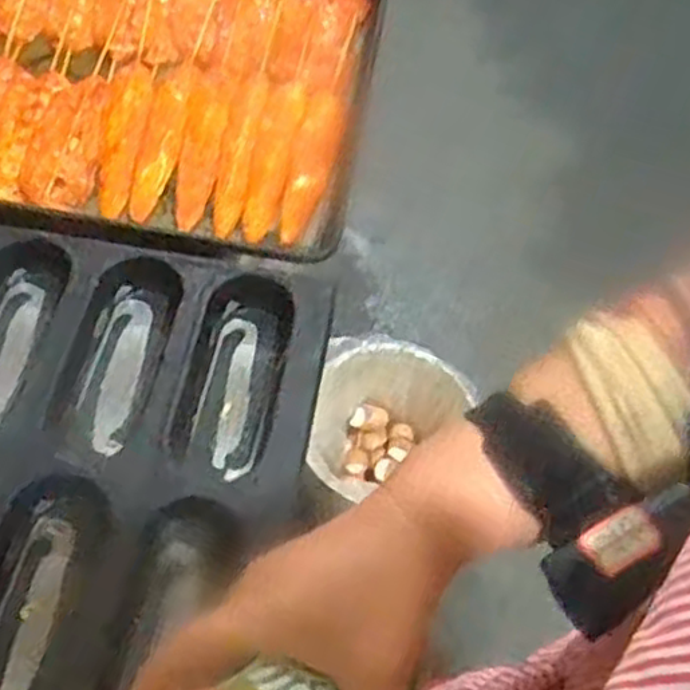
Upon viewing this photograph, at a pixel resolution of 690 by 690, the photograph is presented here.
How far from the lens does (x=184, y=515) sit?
60.5 cm

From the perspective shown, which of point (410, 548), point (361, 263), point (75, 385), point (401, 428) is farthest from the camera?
point (361, 263)

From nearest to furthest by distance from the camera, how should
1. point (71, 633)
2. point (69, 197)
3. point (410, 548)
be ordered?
point (410, 548) < point (71, 633) < point (69, 197)

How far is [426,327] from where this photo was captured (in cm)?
163.8

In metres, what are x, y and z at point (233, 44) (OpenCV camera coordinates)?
(-0.115, -0.310, 0.848)

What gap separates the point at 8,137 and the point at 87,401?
0.302 metres

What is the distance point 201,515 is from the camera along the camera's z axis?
0.606 meters

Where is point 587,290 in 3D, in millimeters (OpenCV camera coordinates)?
(465, -108, 1628)

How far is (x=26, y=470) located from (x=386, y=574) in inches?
14.65

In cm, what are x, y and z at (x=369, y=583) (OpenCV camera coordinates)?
(0.9, 9.6, 34.9)

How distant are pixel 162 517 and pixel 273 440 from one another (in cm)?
9.6

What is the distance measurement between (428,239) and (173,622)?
1157 millimetres

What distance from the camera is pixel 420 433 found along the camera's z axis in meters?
1.352

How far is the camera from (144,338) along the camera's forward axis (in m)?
0.697

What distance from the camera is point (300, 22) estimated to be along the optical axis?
2.830 feet

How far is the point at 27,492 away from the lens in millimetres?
620

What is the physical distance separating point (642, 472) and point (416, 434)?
3.320 feet

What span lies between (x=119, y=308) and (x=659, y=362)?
0.485 metres

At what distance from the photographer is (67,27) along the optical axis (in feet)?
2.757

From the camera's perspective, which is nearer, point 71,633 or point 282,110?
point 71,633

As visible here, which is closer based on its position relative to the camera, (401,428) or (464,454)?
(464,454)

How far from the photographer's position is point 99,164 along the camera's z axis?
786 mm

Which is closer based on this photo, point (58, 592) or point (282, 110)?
point (58, 592)
